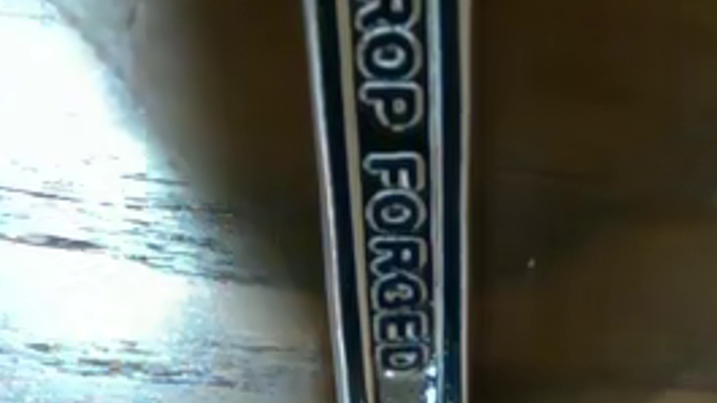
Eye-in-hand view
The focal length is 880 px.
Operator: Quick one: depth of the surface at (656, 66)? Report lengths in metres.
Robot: 0.064 m
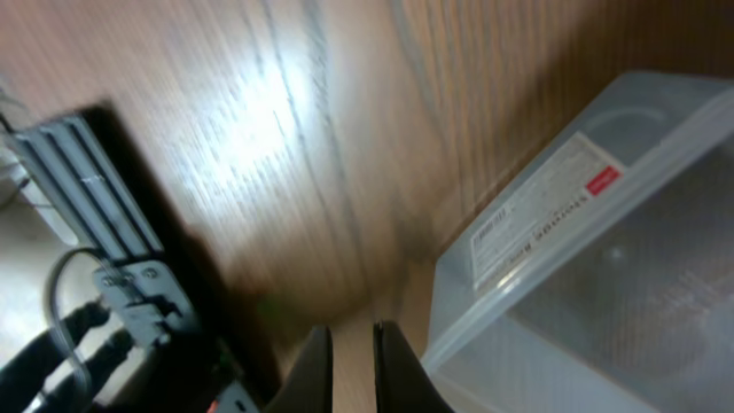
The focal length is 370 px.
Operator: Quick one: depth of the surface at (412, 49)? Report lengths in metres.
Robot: 0.202 m
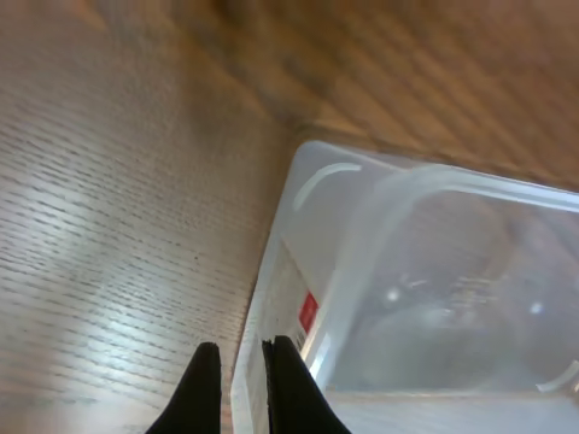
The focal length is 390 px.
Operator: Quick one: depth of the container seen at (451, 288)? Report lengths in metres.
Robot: 0.258 m
